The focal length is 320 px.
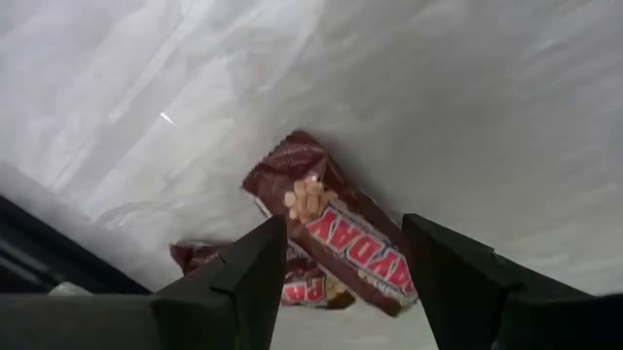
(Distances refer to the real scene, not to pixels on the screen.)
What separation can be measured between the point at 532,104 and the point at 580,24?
25 millimetres

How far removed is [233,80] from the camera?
0.110 meters

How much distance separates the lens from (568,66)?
3.84 inches

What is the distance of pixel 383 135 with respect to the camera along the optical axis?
11.6cm

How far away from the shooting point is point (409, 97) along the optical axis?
107 mm

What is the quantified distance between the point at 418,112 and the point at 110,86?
4.41 inches

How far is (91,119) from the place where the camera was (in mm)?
124

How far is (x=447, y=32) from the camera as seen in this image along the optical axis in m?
0.096

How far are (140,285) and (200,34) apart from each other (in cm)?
14.3

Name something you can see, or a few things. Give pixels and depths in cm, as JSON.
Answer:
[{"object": "bar", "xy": [336, 233], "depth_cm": 11.5}]

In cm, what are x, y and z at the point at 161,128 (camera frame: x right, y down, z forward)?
(-6.0, -1.9, 12.3)

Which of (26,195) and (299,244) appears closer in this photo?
(299,244)

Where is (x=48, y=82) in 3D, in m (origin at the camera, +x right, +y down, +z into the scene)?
(-0.100, -0.036, 0.117)

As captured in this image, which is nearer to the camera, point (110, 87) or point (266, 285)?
point (266, 285)

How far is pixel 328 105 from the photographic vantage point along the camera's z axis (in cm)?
11.1

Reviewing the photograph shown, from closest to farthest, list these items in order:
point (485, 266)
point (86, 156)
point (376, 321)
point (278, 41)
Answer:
point (485, 266) → point (278, 41) → point (86, 156) → point (376, 321)

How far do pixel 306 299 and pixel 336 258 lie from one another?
0.043 m

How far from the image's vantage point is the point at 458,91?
105mm
